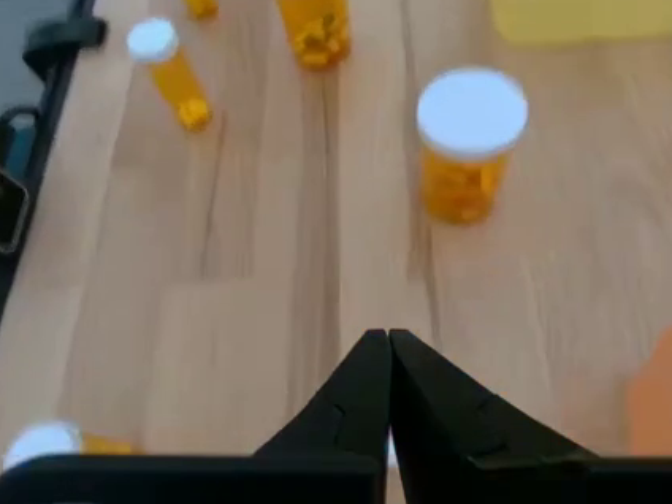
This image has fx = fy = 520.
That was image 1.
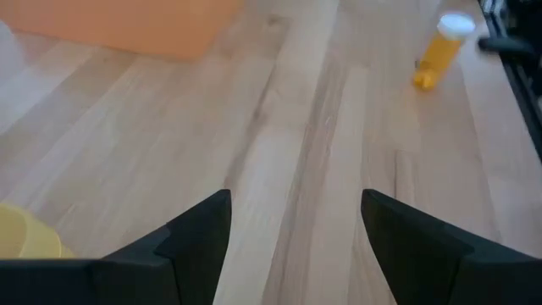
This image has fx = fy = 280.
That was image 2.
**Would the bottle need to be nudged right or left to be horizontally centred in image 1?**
left

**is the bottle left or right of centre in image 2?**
right

